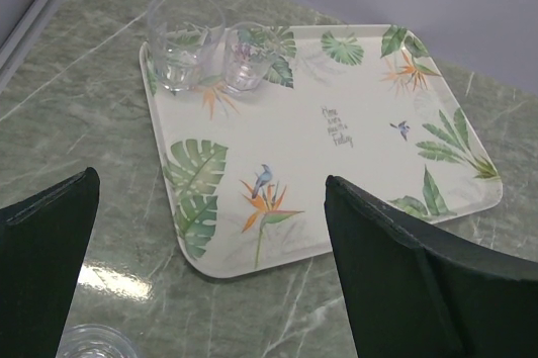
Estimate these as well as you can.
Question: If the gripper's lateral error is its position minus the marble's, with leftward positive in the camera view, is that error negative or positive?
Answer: negative

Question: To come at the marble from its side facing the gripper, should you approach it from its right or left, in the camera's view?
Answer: right

